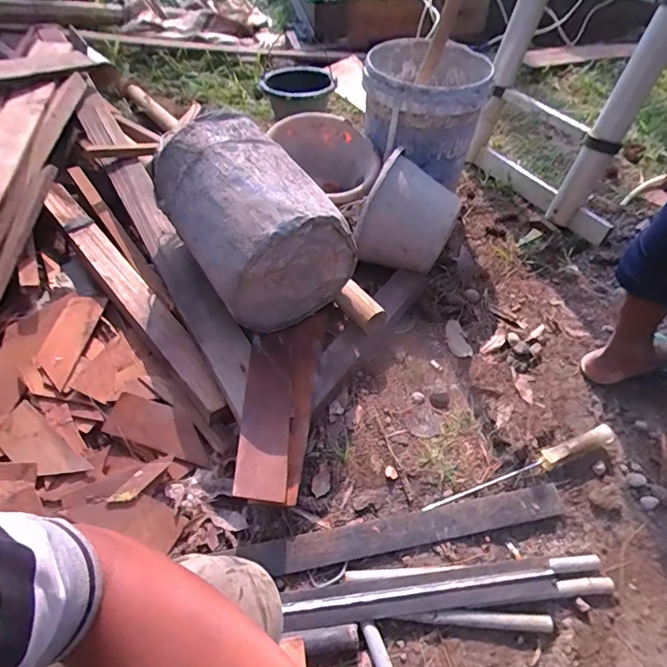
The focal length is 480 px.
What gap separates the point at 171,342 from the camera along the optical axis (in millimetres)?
922

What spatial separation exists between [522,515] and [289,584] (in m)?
0.380

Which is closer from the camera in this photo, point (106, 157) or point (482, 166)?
point (106, 157)

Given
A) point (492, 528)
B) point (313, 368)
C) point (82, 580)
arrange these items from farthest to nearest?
point (313, 368) > point (492, 528) > point (82, 580)

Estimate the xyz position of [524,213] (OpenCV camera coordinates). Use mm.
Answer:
(533, -336, 1333)

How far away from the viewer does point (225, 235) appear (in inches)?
31.51

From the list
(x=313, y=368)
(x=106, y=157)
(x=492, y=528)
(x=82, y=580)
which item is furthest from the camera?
(x=106, y=157)

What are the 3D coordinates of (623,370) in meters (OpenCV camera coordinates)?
(0.554, 0.071, 0.913)

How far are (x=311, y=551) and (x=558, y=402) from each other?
54.8 centimetres

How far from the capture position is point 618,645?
26.31 inches

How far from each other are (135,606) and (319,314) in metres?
0.744

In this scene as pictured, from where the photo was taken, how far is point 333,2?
6.362ft

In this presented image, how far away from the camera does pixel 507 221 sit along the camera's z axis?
1312mm

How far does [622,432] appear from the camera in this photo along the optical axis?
2.905 ft

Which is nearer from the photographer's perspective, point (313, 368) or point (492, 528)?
point (492, 528)

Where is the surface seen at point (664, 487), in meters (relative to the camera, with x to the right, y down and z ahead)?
(0.566, 0.263, 0.817)

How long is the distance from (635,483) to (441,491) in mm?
339

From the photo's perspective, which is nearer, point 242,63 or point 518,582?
point 518,582

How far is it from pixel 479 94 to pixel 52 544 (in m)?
1.122

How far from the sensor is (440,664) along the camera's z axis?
2.107 ft

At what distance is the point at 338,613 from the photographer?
2.163ft

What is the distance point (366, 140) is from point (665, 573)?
3.474ft

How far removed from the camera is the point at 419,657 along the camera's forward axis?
64.7 cm
